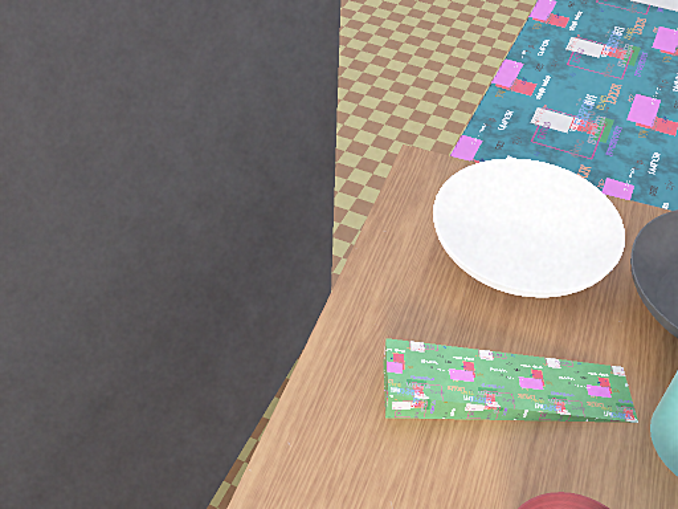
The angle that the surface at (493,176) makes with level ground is 53°.
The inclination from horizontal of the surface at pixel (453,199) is 50°.
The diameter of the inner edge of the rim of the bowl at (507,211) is 0.158 m.
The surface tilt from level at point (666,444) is 90°.
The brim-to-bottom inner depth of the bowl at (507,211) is 0.041 m.
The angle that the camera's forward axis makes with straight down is 43°.
